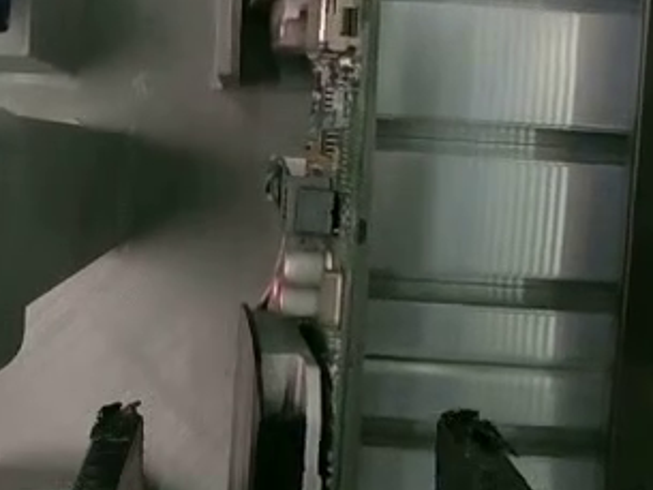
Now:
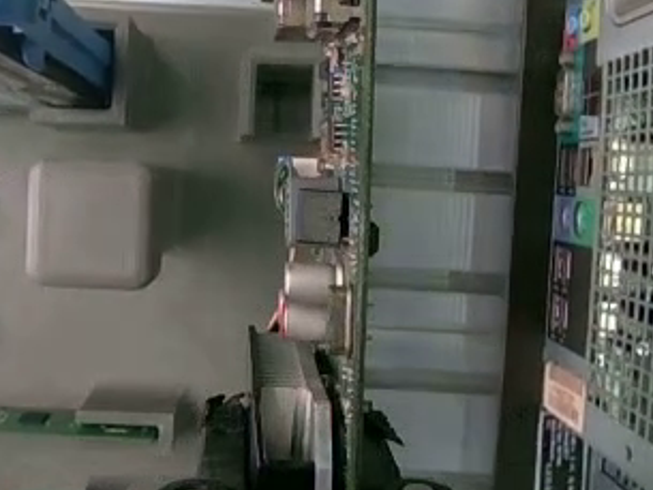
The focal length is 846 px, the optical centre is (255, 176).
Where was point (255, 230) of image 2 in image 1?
[240, 225]
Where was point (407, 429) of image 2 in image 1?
out of view
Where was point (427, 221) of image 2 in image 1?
[496, 204]
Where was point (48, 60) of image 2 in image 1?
out of view
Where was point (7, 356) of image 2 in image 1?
out of view
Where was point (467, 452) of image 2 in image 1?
out of view
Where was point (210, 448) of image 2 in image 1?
on the gripper
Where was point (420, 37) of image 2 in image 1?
out of view
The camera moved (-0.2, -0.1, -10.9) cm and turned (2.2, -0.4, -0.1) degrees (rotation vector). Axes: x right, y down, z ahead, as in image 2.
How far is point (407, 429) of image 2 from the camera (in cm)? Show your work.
In image 1: out of view, so can't triangulate
Estimated depth ≈ 33.1 cm
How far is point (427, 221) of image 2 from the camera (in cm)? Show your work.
In image 1: (496, 204)
Lens distortion: small
Without the rotation = (496, 204) rotated by (-2.2, 0.4, 0.1) degrees = (503, 237)
Shift in x = 503 − 427 = 76 px
Pixels from centre = 503 − 255 = 248 px
Depth = (focal length × move right − pixels from centre × move ahead) / shift = (846 × (-0.2) − 248 × (-10.9)) / 76 = (-169.2 − (-2703.2)) / 76 = 2534 / 76 = 33.3 cm
